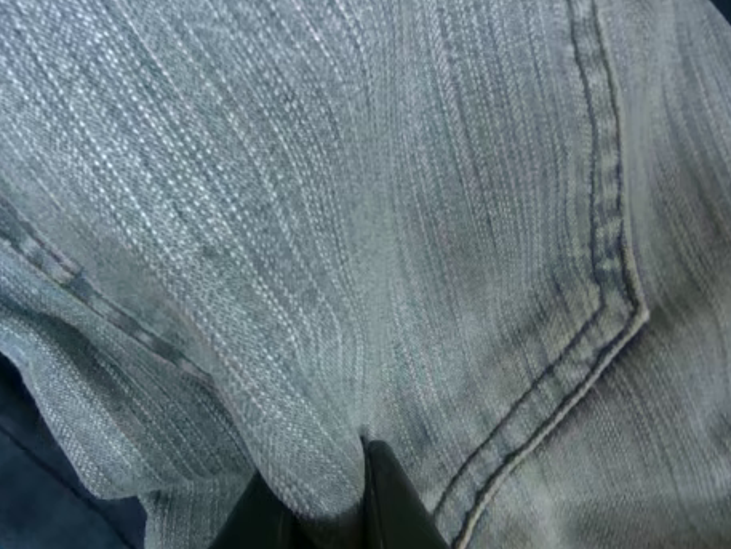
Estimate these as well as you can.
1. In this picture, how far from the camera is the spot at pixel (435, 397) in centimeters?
13.3 cm.
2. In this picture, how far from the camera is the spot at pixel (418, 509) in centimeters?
6.7 cm.
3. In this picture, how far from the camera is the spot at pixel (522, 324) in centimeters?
14.0 cm.
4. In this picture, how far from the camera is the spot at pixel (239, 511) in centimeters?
6.5 cm.
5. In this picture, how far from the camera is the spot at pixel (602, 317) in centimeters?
14.6 cm.
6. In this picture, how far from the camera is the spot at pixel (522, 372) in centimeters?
14.5 cm.
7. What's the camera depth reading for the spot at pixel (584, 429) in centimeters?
15.3 cm.
